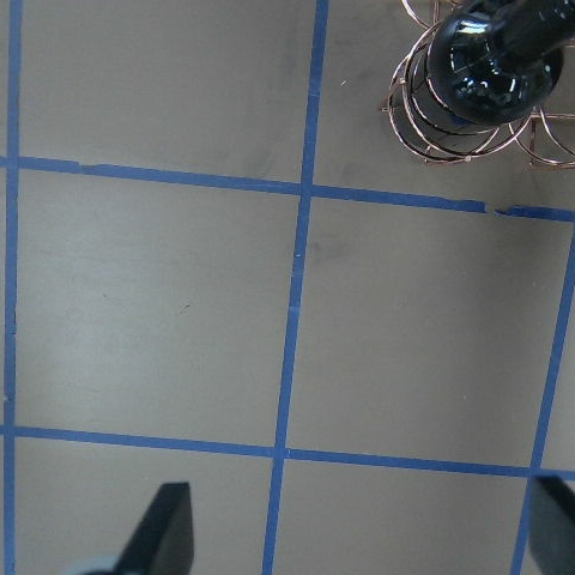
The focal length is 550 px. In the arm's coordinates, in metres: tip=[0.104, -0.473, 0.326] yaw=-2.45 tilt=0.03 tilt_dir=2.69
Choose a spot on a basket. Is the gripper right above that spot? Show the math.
Basket: pixel (552, 138)
Going straight down, the gripper lands at: (325, 309)
Offset right in the picture ~ 0.181 m
Offset up in the picture ~ 0.140 m
Picture right, in the arm's axes = (cos(yaw), sin(yaw)) = (cos(-2.45), sin(-2.45)) = (-0.770, -0.638)
Picture up, in the arm's axes = (-sin(yaw), cos(yaw)) = (0.638, -0.770)
Move = offset right * picture right + offset up * picture up = 0.181 * (-0.770, -0.638) + 0.140 * (0.638, -0.770) = (-0.050, -0.223) m
Goal = tip + move = (0.104, -0.473) + (-0.050, -0.223) = (0.054, -0.696) m
Length of the move = sqrt((-0.050)**2 + (-0.223)**2) = 0.229 m
Lined up (within 0.02 m)? 0.229 >= 0.02, so no
